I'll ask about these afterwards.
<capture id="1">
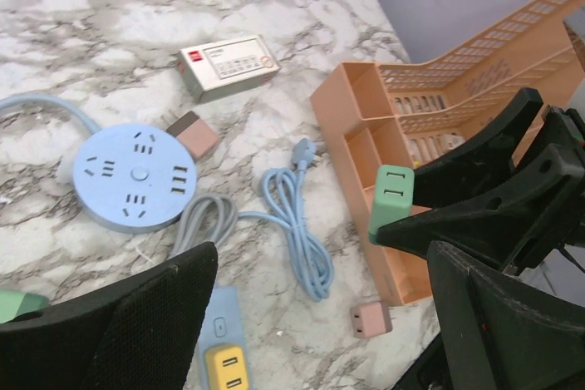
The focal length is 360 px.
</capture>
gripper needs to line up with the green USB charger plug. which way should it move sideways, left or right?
right

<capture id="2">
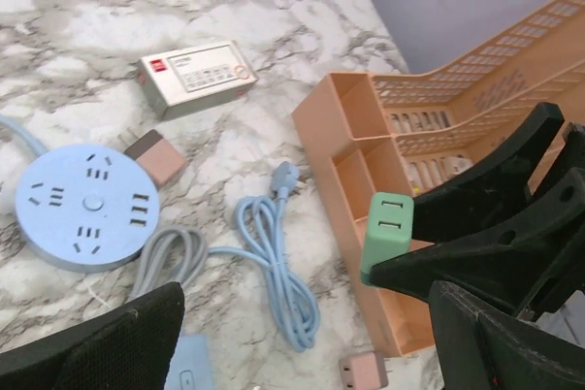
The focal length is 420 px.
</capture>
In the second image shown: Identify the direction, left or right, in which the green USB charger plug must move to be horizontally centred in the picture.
left

